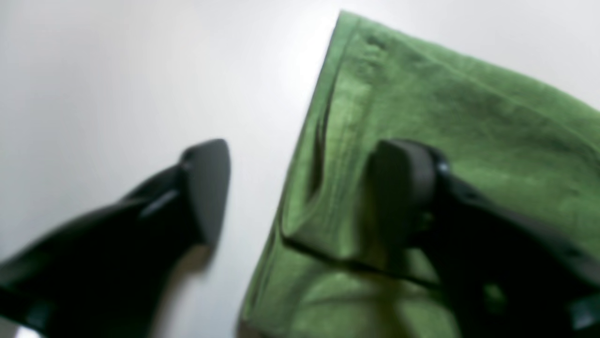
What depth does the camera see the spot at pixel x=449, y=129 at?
11.6 cm
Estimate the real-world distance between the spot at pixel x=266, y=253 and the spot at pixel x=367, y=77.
8.8 cm
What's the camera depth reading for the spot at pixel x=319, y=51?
12.6 cm
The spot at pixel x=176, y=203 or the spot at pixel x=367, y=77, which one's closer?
the spot at pixel x=176, y=203
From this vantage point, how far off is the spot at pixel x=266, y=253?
10.5 cm
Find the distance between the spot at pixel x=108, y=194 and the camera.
10.7 cm
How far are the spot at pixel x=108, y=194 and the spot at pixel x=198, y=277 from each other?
5.2 cm
